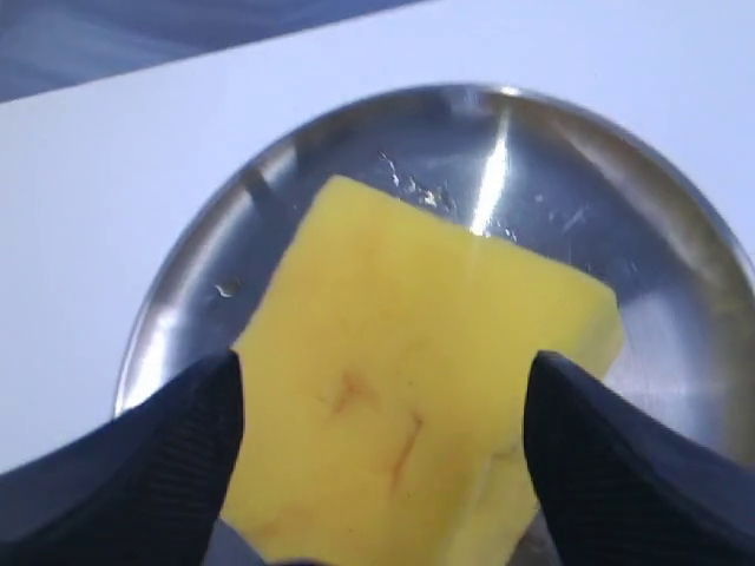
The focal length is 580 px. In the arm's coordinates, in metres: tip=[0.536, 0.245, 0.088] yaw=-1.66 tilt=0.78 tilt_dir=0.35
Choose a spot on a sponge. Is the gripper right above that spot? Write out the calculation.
Sponge: pixel (413, 342)
Where the gripper would land: (440, 432)
Offset right in the picture ≈ -0.008 m
Offset up in the picture ≈ 0.025 m
Picture right, in the arm's axes = (cos(yaw), sin(yaw)) = (cos(-1.66), sin(-1.66)) = (-0.089, -0.996)
Picture up, in the arm's axes = (-sin(yaw), cos(yaw)) = (0.996, -0.089)
Move = offset right × picture right + offset up × picture up = -0.008 × (-0.089, -0.996) + 0.025 × (0.996, -0.089) = (0.026, 0.006) m
Target = tip + move = (0.536, 0.245) + (0.026, 0.006) = (0.562, 0.251) m
Length of the move = √(0.026² + 0.006²) = 0.027 m
Lined up (within 0.02 m)? 0.027 ≥ 0.02, so no
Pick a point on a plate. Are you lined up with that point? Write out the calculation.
Plate: pixel (178, 307)
Where the gripper would land: (440, 432)
Offset right in the picture ≈ -0.141 m
Offset up in the picture ≈ 0.061 m
Picture right, in the arm's axes = (cos(yaw), sin(yaw)) = (cos(-1.66), sin(-1.66)) = (-0.089, -0.996)
Picture up, in the arm's axes = (-sin(yaw), cos(yaw)) = (0.996, -0.089)
Move = offset right × picture right + offset up × picture up = -0.141 × (-0.089, -0.996) + 0.061 × (0.996, -0.089) = (0.073, 0.135) m
Target = tip + move = (0.536, 0.245) + (0.073, 0.135) = (0.609, 0.380) m
Length of the move = √(0.073² + 0.135²) = 0.153 m
Lined up (within 0.02 m)? 0.153 ≥ 0.02, so no
